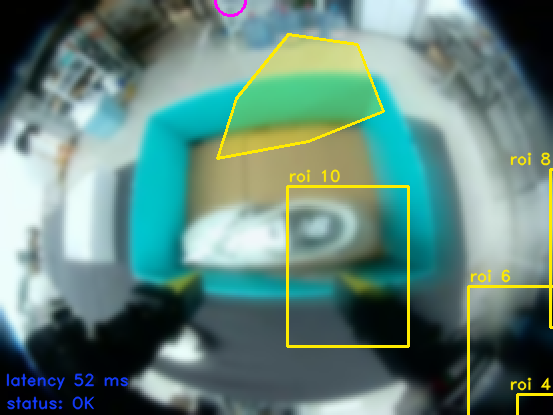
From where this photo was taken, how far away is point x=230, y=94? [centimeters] 24 centimetres.
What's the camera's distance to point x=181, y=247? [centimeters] 34 centimetres.
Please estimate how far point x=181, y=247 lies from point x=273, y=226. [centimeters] 22 centimetres.
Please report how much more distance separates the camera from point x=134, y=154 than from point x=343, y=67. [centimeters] 29 centimetres.
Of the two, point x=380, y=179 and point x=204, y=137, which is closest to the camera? Point x=380, y=179.
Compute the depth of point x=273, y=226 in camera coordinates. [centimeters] 24 centimetres.
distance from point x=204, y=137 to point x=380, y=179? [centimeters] 37 centimetres.
